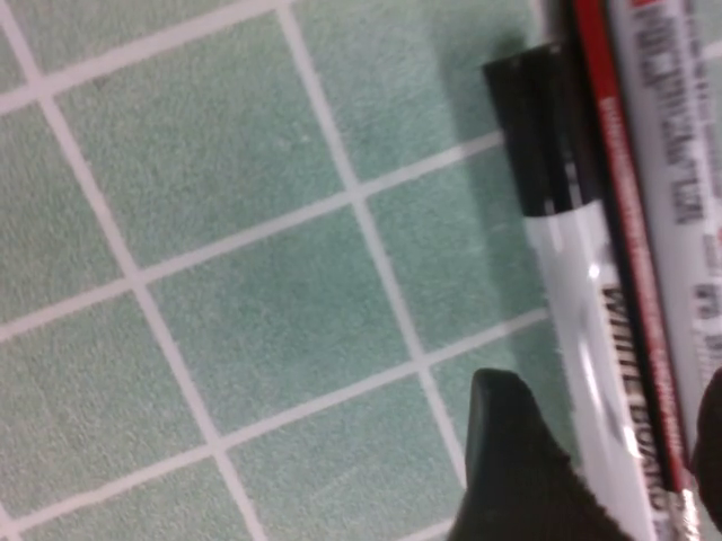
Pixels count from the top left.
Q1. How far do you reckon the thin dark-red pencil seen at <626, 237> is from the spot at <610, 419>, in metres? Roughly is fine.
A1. roughly 0.04 m

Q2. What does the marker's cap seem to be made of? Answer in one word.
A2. Plastic

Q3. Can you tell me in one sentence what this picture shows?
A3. A close-up, slightly blurry view shows a whiteboard marker with a black cap, a thin dark-red stick and another white item with dark markings lying side by side on a green surface with pale grid lines, with black gripper fingers at the edge.

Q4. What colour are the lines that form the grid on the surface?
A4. Pale pinkish white

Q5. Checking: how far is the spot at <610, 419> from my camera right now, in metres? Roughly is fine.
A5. roughly 0.13 m

